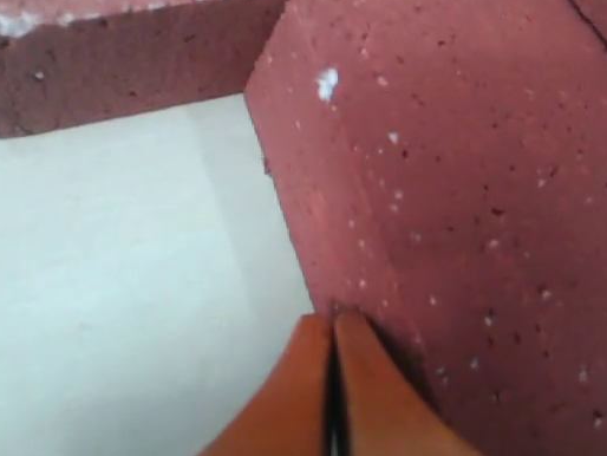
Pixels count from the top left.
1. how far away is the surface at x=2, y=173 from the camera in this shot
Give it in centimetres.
Approximately 13.2 centimetres.
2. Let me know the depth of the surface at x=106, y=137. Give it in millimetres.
Around 140 millimetres.
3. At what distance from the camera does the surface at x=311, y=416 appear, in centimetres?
Looks like 8.0 centimetres.
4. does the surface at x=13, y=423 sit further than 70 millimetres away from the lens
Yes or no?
yes
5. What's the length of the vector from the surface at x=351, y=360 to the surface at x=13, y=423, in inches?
Around 2.9 inches.
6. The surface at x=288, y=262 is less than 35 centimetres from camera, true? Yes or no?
yes
